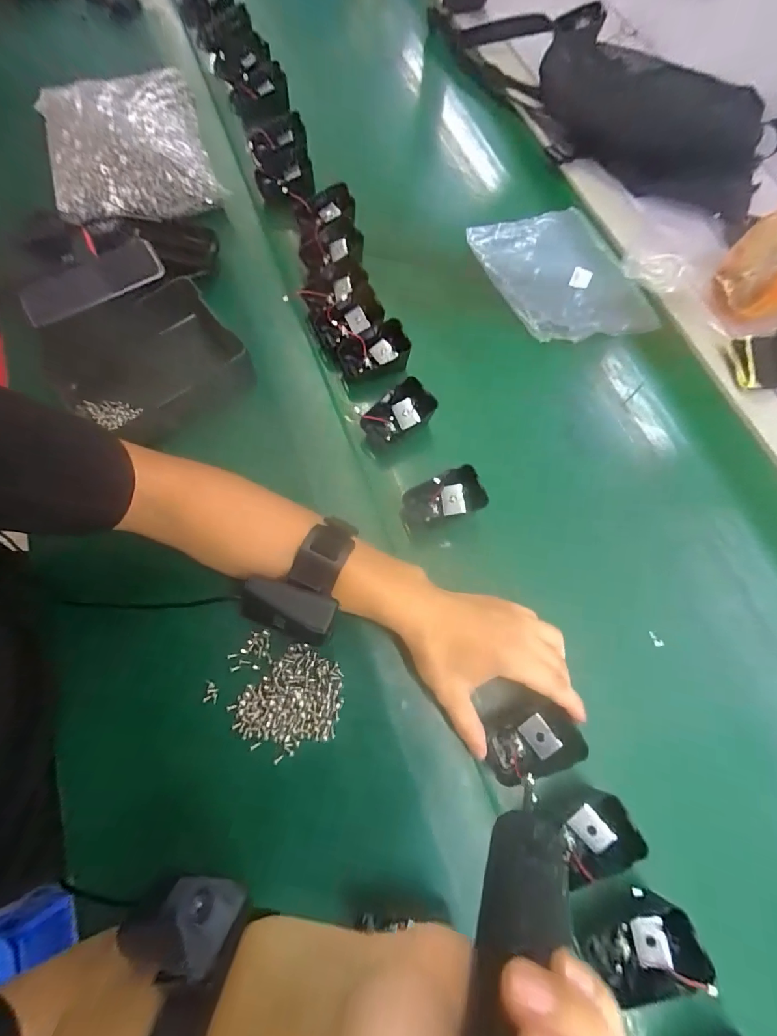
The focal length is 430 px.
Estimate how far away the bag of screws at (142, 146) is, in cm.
49.2
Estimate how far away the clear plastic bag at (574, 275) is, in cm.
50.7
